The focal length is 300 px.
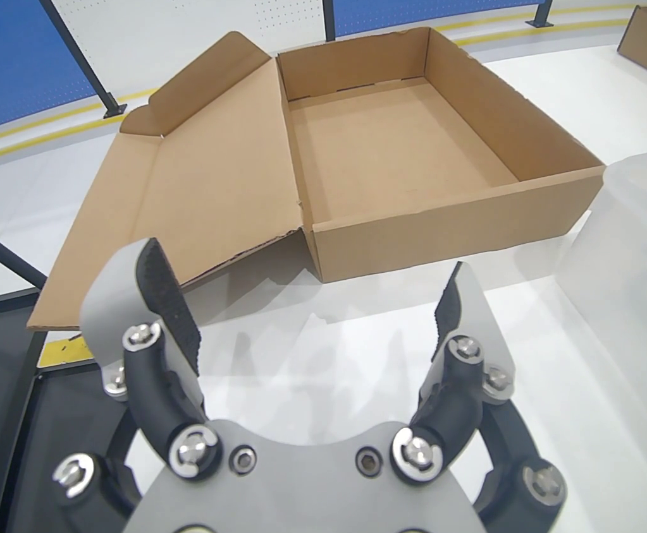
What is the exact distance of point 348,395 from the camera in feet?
0.66

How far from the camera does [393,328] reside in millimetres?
224

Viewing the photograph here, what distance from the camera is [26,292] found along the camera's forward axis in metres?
0.51

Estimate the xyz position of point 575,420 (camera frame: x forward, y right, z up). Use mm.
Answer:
(179, 146, -90)

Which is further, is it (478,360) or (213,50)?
(213,50)

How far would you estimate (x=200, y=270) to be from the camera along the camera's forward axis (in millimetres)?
228

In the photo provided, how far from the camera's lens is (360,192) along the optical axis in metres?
0.30

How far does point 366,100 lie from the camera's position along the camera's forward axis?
399 millimetres

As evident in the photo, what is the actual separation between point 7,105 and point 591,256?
2.72 meters

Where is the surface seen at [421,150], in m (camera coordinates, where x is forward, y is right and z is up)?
(0.328, 0.106, 0.126)

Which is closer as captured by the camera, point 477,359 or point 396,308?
point 477,359

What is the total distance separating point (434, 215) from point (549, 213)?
0.10 metres

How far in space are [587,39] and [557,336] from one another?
284.1 cm

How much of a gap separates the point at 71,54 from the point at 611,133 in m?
2.31

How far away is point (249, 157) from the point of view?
27.1 centimetres

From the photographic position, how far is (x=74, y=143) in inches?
66.07

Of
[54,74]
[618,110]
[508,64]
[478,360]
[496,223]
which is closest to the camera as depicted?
[478,360]

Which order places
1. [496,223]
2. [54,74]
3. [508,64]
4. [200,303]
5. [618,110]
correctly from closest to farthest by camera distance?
[496,223]
[200,303]
[618,110]
[508,64]
[54,74]

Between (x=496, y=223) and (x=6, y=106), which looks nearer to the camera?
(x=496, y=223)

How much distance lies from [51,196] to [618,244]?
2036 millimetres

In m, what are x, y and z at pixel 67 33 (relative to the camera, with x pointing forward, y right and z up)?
(1.341, -1.349, 1.234)

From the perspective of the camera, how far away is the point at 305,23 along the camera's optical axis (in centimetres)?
168.2

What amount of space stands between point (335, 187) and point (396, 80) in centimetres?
23.7
